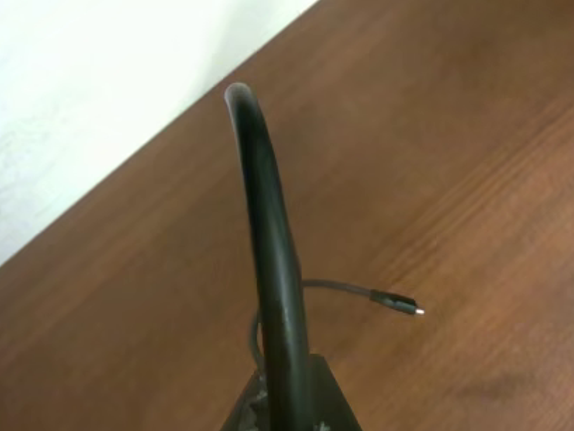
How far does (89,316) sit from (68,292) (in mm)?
55

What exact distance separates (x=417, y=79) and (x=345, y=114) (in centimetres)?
10.2

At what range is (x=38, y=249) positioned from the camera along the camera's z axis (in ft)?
2.12

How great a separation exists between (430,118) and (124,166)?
1.423 feet

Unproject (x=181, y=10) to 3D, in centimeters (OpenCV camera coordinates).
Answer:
(-13.7, -26.8, 59.9)

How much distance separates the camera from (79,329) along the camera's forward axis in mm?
557

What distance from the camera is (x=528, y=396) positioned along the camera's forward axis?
0.37 meters

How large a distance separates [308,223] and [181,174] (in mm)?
207

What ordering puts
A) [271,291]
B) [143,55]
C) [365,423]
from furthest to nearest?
[143,55] > [365,423] > [271,291]

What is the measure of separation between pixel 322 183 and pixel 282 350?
485 millimetres

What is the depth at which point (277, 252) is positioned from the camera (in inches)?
2.83

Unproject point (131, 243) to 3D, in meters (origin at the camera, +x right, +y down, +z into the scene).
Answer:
(-0.201, 0.036, 0.598)

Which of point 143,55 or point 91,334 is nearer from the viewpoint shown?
point 91,334

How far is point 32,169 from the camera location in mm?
601

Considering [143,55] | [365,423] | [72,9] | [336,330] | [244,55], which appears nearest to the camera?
[365,423]

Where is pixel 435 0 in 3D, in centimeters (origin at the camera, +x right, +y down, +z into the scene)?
(21.3, -30.7, 64.2)

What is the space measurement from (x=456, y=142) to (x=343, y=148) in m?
0.13

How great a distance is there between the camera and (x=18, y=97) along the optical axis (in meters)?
0.54

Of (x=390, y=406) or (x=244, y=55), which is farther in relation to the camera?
(x=244, y=55)

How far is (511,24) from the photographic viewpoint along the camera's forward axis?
22.75 inches

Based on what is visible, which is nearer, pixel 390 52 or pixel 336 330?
pixel 336 330

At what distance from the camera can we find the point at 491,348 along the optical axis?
15.78 inches

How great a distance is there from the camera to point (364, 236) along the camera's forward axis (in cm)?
49.7
